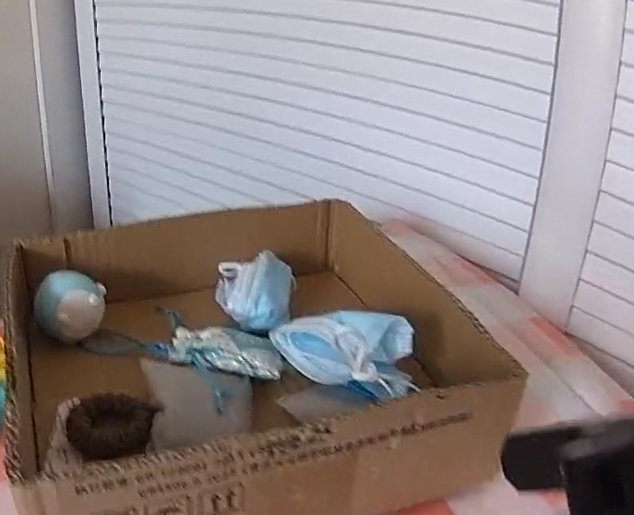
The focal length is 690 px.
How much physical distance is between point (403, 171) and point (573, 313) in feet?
0.727

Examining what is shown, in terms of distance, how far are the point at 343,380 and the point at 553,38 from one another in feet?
1.143

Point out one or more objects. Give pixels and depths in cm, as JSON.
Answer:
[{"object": "grey pouch", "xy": [197, 403], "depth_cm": 36.2}, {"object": "small blue ball toy", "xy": [67, 305], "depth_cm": 41.7}, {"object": "brown scrunchie", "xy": [106, 426], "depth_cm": 35.3}, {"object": "open cardboard box", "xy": [303, 505], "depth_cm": 31.2}]

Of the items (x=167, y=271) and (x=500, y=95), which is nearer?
(x=167, y=271)

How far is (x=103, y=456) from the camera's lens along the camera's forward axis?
341mm

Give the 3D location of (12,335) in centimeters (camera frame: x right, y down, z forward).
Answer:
(-16.4, 4.0, 34.6)

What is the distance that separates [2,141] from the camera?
0.963 meters

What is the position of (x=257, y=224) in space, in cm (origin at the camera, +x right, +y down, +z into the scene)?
(-4.4, -2.5, 52.2)

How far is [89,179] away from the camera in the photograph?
3.552ft

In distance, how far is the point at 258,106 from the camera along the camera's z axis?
0.787m

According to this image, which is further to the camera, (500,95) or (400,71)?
(400,71)

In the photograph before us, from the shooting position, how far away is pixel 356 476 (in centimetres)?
31.7

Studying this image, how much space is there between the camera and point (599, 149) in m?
0.499

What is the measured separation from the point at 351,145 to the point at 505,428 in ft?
1.390

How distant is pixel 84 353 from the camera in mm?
433

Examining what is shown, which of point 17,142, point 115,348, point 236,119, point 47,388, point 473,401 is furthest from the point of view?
point 17,142

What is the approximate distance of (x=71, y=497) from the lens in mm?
255

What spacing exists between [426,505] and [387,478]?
50mm
